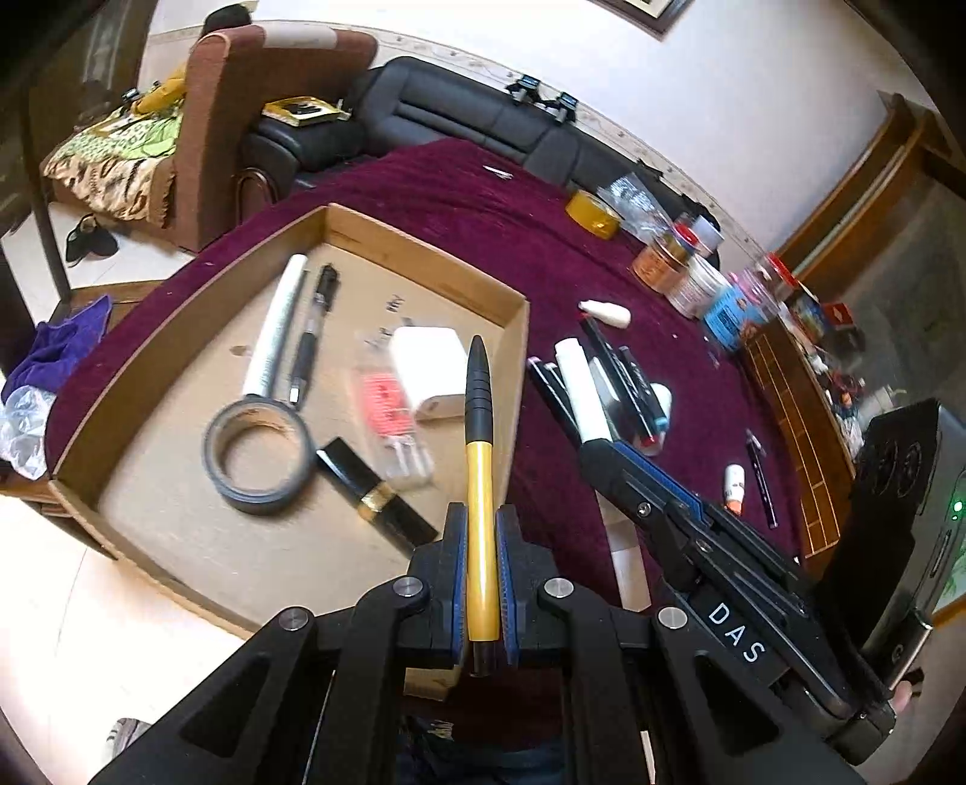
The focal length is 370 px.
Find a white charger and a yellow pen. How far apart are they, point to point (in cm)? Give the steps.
White charger: at (432, 369), depth ~ 22.7 cm
Yellow pen: at (482, 532), depth ~ 10.8 cm
Difference across the image ~ 7.0 cm
Depth difference = 22.7 - 10.8 = 11.9 cm
Total distance = sqrt(difference across the image**2 + depth difference**2) = sqrt(7.0**2 + 11.9**2) = 13.8 cm
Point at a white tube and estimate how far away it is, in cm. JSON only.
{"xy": [275, 326], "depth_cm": 20.4}
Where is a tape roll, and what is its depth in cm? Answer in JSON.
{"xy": [260, 453], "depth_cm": 17.4}
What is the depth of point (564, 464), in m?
0.278
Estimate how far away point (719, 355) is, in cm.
59.0
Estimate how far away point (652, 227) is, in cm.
123.2
